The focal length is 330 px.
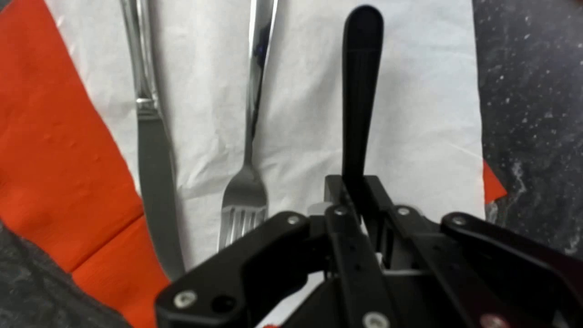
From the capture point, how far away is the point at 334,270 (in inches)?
3.54

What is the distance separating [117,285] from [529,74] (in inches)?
10.80

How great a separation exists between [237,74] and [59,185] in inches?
4.99

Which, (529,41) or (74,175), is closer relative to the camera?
(529,41)

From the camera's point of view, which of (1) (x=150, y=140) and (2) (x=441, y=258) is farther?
(1) (x=150, y=140)

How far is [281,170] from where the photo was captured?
0.188 meters

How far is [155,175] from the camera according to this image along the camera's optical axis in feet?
0.616

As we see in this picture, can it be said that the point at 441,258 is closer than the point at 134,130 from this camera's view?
Yes

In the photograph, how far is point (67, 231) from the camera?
207 mm

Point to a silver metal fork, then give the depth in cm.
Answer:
[246, 182], 19.0 cm

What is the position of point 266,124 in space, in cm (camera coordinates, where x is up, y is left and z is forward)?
(2.2, 1.5, 17.8)

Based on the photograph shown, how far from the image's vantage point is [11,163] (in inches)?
7.61

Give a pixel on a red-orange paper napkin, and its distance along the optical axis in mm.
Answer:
[59, 137], 186 mm

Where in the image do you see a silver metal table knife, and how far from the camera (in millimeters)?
[156, 177], 188 millimeters

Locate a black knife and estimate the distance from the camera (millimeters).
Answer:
(362,91), 138 millimeters

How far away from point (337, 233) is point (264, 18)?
0.108 metres

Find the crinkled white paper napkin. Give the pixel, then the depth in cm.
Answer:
(296, 114), 17.5 cm

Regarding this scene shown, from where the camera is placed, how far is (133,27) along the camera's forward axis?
6.29 inches

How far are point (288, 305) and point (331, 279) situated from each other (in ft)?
0.462

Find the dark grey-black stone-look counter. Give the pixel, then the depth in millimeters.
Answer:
(533,114), 173 millimeters

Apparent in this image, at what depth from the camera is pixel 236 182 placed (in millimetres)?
190

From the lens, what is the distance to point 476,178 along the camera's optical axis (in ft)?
0.605

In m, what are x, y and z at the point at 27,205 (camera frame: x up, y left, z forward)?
(-0.024, 0.161, 0.202)
